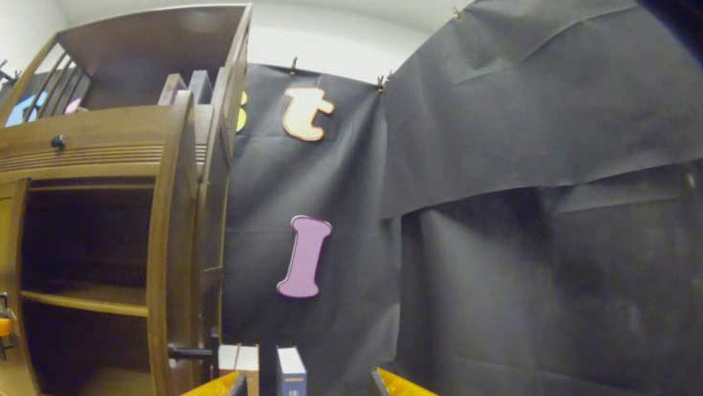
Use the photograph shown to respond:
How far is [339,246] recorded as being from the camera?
108.8cm

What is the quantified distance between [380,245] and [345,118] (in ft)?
1.961

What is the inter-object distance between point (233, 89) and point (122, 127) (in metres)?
0.304

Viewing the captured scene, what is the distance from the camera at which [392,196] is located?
1113 millimetres

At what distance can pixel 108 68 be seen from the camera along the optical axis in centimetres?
69.5

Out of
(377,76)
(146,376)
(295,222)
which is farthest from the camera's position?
(377,76)

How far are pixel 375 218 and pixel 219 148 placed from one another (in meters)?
0.748

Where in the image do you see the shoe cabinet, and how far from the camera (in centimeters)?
(97, 269), 57.6 centimeters

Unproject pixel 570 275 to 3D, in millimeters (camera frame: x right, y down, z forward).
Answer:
(420, 134, 457)

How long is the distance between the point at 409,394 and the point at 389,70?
1589 mm

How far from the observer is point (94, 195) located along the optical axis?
1.327ft

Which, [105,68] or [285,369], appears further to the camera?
[105,68]

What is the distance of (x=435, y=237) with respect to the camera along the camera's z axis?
82.2cm

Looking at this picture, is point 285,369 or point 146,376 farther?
point 146,376

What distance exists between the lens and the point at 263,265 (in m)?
0.958

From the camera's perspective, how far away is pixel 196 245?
1.309 feet

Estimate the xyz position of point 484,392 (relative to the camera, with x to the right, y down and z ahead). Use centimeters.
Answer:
(32.1, 46.1, 50.8)

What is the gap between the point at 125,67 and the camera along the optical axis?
0.719m
